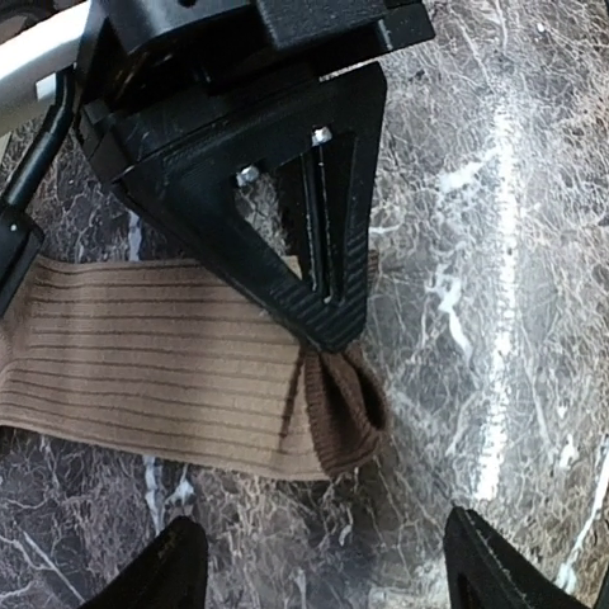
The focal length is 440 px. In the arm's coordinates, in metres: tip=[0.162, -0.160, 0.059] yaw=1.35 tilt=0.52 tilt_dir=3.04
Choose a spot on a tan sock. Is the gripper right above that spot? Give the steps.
Tan sock: at (147, 358)
Spot straight below the gripper: (336, 477)
Gap right in the picture ~ -0.066 m
Gap up in the picture ~ 0.042 m
Picture right, in the arm's axes = (cos(yaw), sin(yaw)) = (cos(1.35), sin(1.35)) = (0.219, 0.976)
Picture up, in the arm's axes = (-sin(yaw), cos(yaw)) = (-0.976, 0.219)
Move = gap right * picture right + gap up * picture up = -0.066 * (0.219, 0.976) + 0.042 * (-0.976, 0.219) = (-0.055, -0.055) m
Goal = tip + move = (0.162, -0.160) + (-0.055, -0.055) = (0.107, -0.215) m
Distance to move = sqrt((-0.055)**2 + (-0.055)**2) = 0.078 m
Lined up (within 0.02 m)? 0.078 >= 0.02, so no
